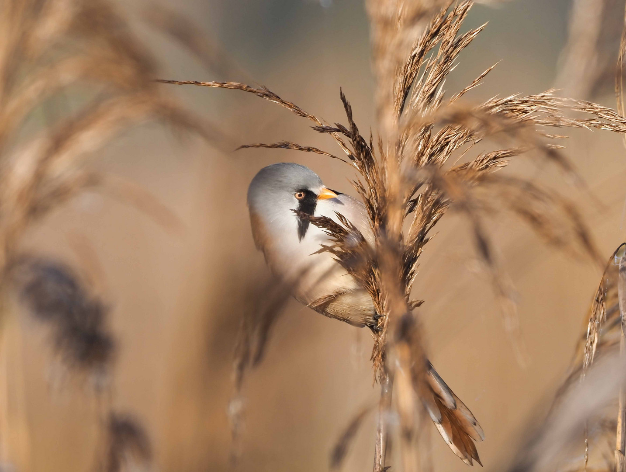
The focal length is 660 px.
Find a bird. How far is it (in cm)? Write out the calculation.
Location: (330, 277)
Edge pixels: (260, 172), (480, 463)
Apparent size = √((480 - 260)² + (463 - 172)²) = 365 px
Real size ≈ 13.5 cm
Depth = focal length × real size / apparent size = 660 × 13.5 / 365 = 24.4 cm
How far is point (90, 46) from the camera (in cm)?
21.4
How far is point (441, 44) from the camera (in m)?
0.183
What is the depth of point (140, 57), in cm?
21.0
